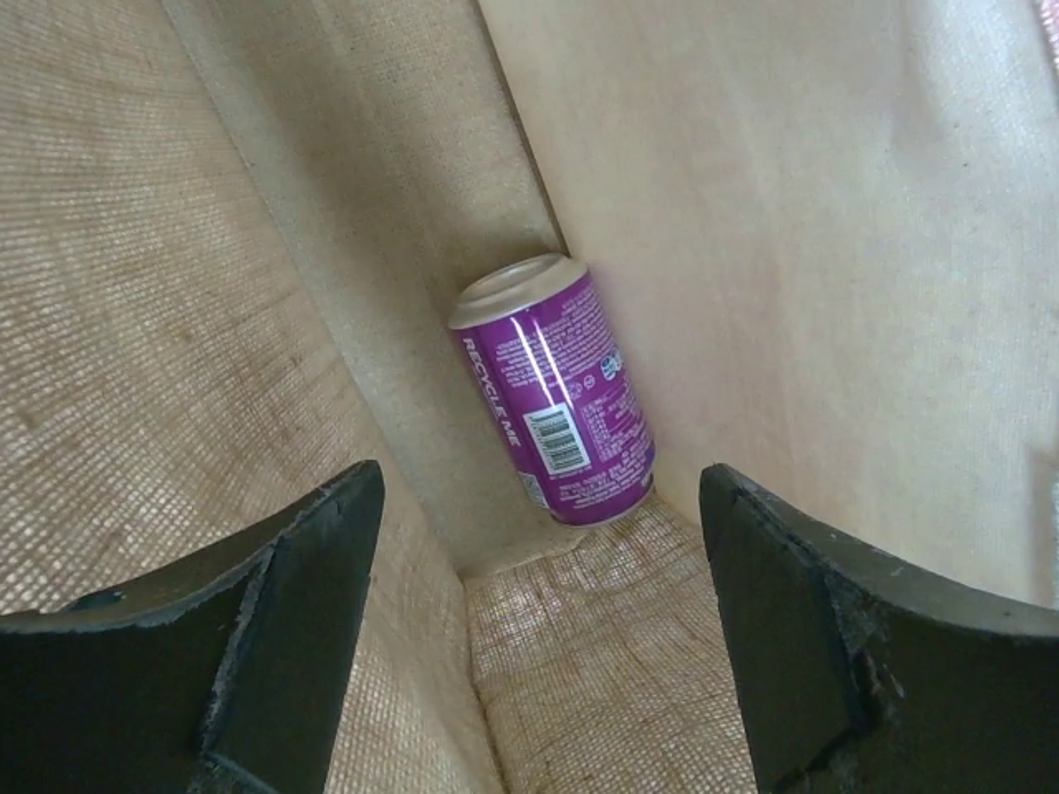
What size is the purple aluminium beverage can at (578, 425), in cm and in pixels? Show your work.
Actual size ~ 12.1 cm
Endpoints: (504, 268), (620, 515)
Size in the image = sqrt((620 - 504)**2 + (515 - 268)**2) = 273 px
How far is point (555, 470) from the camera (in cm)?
27.8
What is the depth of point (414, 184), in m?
0.289
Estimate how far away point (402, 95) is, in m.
0.278
